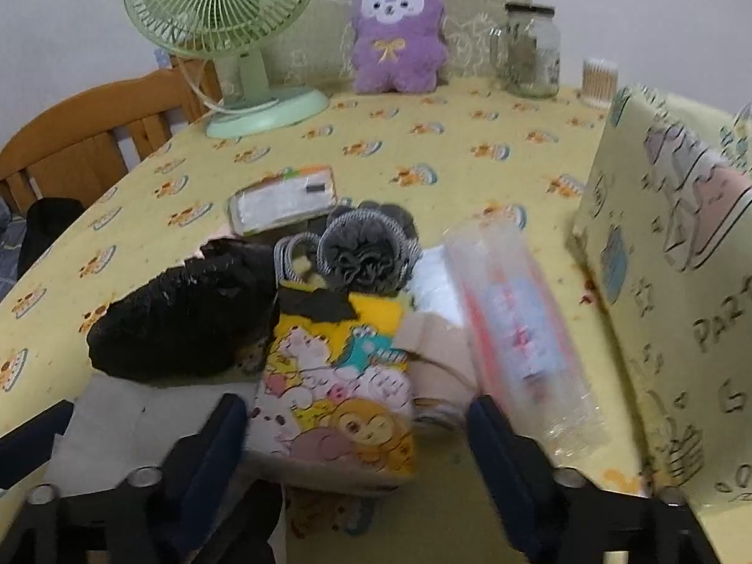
Operator: Please check if the cartoon-print pouch at pixel <329, 425>'s width goes beyond 0.021 m. True or false?
Robot: True.
Operator: Can you tell how far the cartoon-print pouch at pixel <329, 425> is from the camera in m?
Robot: 0.106 m.
